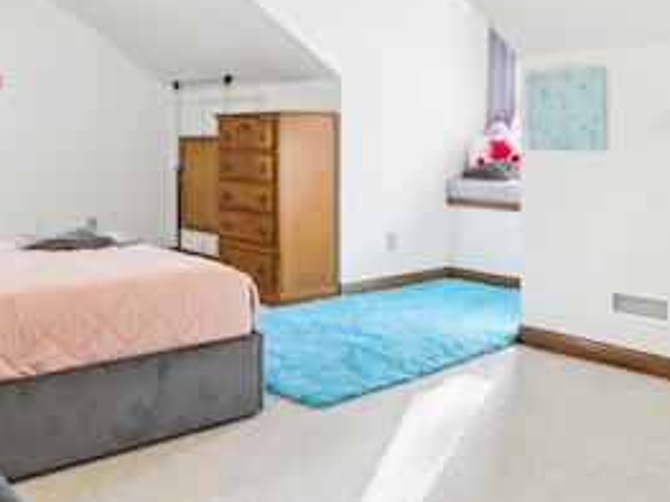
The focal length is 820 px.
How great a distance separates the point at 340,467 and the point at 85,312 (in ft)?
3.36

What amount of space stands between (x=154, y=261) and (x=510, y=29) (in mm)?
2050

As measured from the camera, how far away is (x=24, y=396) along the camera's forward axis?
2834 millimetres

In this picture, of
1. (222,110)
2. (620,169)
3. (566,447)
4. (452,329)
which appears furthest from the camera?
(222,110)

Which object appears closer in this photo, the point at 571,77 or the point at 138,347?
the point at 138,347

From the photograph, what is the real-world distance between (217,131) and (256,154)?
2.77ft

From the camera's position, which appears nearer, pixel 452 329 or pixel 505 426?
pixel 505 426

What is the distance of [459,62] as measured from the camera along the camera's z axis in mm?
6023

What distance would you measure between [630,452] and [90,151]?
5.14 m

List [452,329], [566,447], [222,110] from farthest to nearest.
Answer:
[222,110], [452,329], [566,447]

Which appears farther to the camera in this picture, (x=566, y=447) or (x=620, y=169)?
(x=620, y=169)

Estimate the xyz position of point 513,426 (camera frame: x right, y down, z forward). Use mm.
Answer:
(689, 659, 3184)

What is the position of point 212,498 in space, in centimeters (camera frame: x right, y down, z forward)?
(-36, 74, 267)

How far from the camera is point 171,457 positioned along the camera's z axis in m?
3.01

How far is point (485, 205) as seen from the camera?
5779 mm

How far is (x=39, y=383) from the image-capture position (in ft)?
9.39

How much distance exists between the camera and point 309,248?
17.6ft

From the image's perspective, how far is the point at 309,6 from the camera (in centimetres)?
510

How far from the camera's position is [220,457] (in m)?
2.99

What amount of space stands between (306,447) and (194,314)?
645 mm

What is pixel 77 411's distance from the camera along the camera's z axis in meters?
2.94

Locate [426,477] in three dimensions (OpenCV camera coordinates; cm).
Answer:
(31, 72, 275)

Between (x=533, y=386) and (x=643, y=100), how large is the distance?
1384mm
